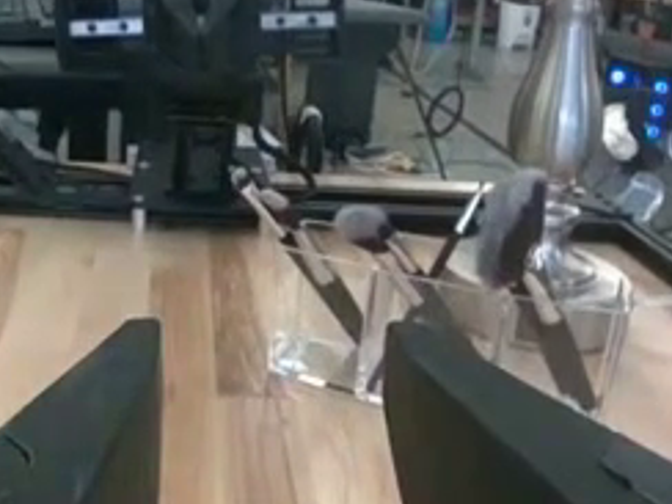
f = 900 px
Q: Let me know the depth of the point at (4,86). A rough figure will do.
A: about 104 centimeters
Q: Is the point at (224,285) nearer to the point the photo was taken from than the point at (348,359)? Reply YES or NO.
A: NO
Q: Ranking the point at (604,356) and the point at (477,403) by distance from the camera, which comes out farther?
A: the point at (604,356)
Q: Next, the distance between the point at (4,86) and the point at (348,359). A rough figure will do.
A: about 70 centimeters
